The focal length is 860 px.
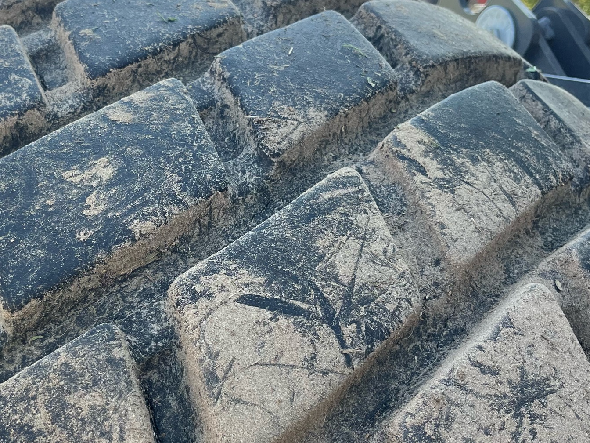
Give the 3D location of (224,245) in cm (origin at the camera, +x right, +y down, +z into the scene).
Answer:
(-6, 2, 78)

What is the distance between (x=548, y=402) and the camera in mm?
710

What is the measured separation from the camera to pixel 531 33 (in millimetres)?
1554

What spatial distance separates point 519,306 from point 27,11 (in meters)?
0.73

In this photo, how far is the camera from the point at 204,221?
781 millimetres

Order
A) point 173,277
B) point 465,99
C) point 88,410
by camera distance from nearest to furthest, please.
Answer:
point 88,410 < point 173,277 < point 465,99

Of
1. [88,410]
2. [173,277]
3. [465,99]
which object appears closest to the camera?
[88,410]

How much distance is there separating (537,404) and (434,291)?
13 centimetres

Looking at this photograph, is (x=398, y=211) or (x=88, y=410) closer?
(x=88, y=410)

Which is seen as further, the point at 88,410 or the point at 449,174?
the point at 449,174

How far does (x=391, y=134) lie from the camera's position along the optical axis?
83cm

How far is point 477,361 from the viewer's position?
0.70 meters

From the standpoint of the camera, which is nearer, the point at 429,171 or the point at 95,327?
the point at 95,327

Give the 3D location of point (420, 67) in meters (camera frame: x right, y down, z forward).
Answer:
(0.13, -0.17, 0.97)

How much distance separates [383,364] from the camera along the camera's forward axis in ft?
2.39

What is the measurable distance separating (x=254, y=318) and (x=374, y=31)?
0.48 meters

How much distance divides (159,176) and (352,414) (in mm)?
267

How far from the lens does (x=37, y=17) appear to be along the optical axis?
1.12 metres

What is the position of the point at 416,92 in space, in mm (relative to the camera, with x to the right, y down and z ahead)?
(129, -138, 970)

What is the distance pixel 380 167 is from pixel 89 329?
311mm

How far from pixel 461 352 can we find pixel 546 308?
90 millimetres

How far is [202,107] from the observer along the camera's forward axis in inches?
34.5

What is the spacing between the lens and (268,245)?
712 mm
